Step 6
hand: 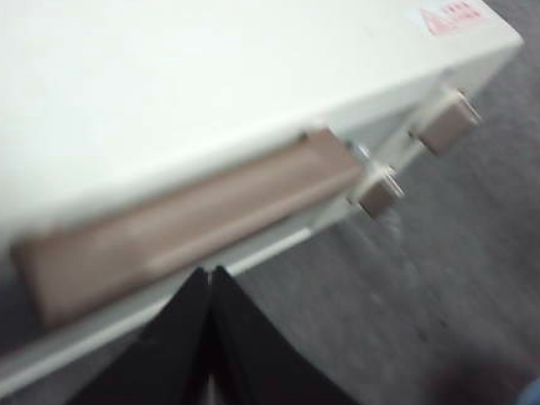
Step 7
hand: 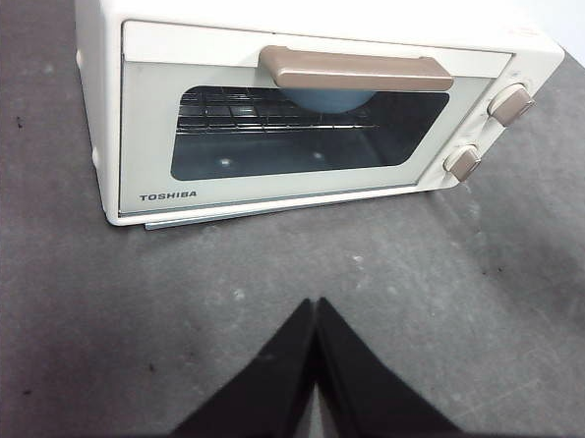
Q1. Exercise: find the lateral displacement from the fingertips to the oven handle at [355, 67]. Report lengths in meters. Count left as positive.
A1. -0.02

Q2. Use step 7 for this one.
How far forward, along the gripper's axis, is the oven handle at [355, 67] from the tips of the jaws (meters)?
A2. 0.18

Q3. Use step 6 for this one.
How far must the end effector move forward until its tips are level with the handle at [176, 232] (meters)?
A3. 0.06

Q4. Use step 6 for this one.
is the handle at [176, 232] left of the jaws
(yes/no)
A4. Yes

